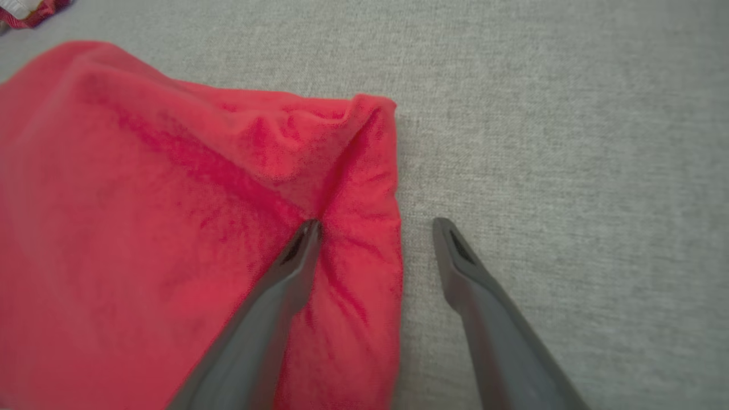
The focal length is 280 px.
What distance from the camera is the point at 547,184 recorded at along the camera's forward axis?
9.6 centimetres

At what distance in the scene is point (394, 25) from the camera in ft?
0.443

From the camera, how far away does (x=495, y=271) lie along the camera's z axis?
0.092m

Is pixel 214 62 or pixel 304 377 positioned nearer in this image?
pixel 304 377

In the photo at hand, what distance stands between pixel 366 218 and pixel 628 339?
0.087 metres

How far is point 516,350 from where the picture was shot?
0.197ft

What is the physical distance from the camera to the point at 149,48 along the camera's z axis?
17.7 centimetres

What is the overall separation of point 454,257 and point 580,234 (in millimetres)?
44

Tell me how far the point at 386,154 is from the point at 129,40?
215 mm

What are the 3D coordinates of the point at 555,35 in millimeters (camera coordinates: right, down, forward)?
(80, -71, 115)

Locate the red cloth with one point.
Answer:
(142, 228)

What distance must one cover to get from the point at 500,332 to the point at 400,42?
0.411 ft

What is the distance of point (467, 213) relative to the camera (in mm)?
99

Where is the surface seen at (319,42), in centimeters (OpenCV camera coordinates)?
(-2.3, -8.2, 14.2)

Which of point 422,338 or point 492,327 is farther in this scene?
point 422,338

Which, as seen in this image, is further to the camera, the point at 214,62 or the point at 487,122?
the point at 214,62

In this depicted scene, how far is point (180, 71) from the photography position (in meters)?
0.159

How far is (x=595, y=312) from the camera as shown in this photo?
3.26 inches
